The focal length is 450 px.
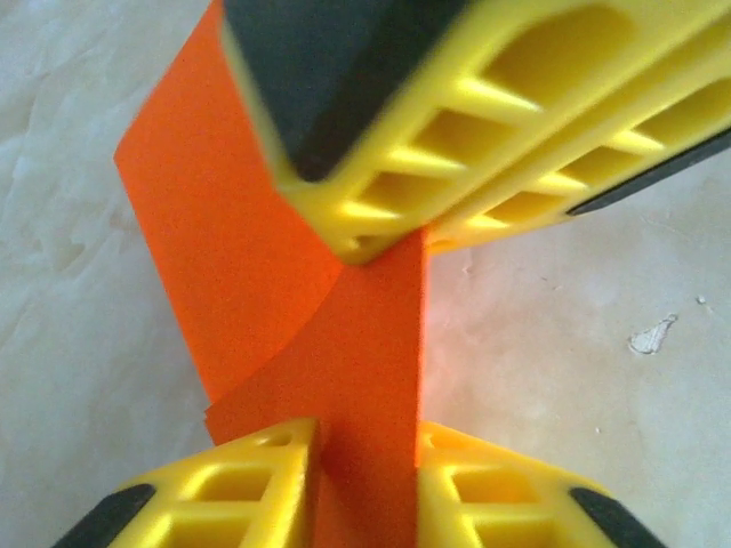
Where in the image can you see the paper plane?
(264, 264)

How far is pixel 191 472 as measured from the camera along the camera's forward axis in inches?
2.66

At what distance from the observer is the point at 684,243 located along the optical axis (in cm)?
11.1

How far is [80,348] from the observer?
15.0 cm

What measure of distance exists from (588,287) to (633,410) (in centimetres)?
3.1

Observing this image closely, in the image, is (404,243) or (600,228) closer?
(404,243)

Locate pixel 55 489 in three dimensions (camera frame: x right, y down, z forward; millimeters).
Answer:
(-93, 65, 136)

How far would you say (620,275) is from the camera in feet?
0.368

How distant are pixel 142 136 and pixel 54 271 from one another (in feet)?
0.195

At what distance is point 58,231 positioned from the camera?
0.169 meters

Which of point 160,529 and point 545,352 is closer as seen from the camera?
point 160,529

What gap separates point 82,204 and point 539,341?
167 millimetres

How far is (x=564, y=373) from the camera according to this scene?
4.29 inches

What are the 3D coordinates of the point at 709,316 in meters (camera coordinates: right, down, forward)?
(0.083, 0.009, 0.104)

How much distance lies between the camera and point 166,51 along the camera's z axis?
0.185 metres

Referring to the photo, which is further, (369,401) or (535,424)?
(535,424)

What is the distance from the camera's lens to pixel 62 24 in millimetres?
211

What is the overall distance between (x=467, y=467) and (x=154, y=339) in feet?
0.362
